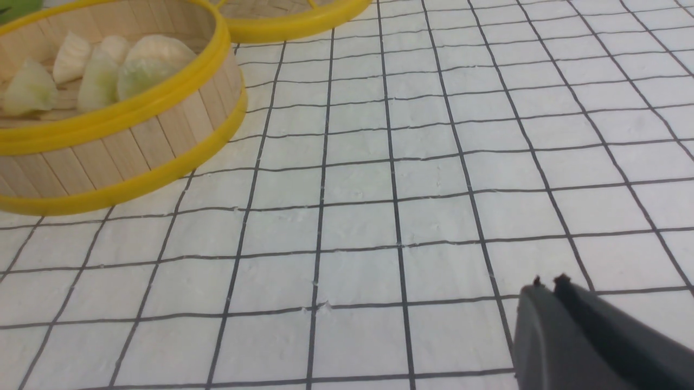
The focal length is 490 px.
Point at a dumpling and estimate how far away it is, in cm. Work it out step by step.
Pixel: (73, 56)
Edges: (62, 83), (81, 37)
Span in the image = sqrt((81 - 62)**2 + (83 - 37)**2) = 50 px
Real span ~ 4.2 cm
Depth = focal length * real span / span in the image = 490 * 4.2 / 50 = 41.2 cm
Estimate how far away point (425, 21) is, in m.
0.512
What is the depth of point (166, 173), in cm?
35.2
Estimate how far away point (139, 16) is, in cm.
46.2
